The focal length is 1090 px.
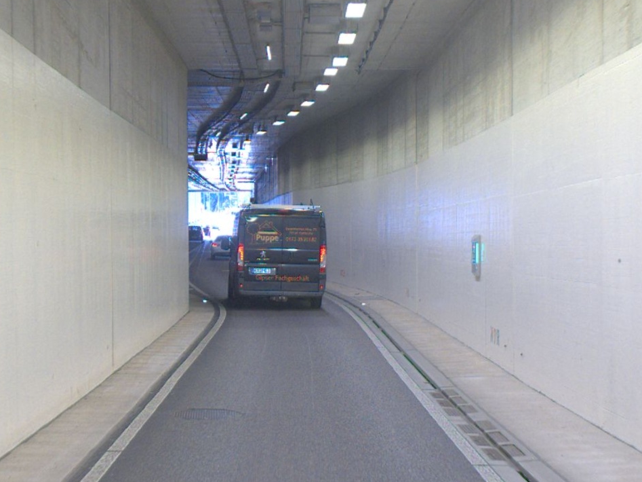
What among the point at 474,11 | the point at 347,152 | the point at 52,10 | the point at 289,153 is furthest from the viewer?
the point at 289,153

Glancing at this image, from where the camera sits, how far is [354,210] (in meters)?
32.7

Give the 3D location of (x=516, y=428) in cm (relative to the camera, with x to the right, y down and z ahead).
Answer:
(171, 157, 960)

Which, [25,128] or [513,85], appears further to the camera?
[513,85]

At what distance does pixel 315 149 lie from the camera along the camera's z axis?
38.5 meters

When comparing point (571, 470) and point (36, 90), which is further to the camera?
point (36, 90)

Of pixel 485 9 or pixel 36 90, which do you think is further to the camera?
pixel 485 9

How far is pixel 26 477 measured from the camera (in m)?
7.34

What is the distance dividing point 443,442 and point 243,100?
68.7 ft

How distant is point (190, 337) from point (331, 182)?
18787 millimetres

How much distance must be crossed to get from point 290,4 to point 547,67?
4.94 meters

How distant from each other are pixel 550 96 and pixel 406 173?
44.2 ft

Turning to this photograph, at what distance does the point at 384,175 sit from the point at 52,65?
1883 centimetres

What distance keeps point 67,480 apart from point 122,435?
5.69ft

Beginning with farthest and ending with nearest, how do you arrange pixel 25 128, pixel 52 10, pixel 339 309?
pixel 339 309
pixel 52 10
pixel 25 128

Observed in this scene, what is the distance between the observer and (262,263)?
23.6 m

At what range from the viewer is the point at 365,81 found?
26869 millimetres

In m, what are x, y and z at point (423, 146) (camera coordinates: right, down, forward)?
(2.09, -1.84, 22.41)

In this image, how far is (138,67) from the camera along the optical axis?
15.5 meters

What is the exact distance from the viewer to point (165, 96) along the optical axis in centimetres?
1900

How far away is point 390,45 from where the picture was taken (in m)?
20.0

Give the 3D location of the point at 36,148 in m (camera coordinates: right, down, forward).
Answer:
(-2.38, -0.74, 9.15)

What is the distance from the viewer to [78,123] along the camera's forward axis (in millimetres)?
11075
